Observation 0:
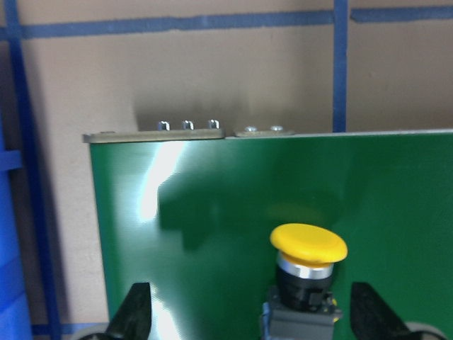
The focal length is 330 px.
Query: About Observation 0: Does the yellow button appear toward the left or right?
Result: Right.
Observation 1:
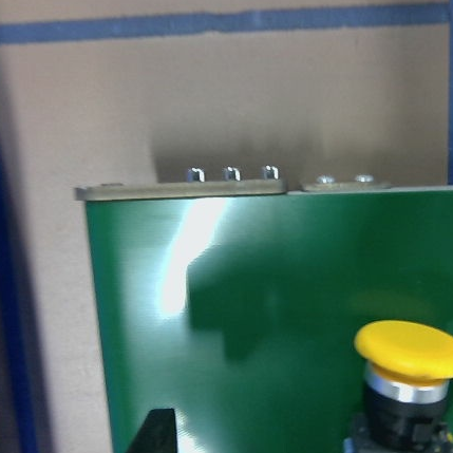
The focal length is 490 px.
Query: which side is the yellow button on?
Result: Right.
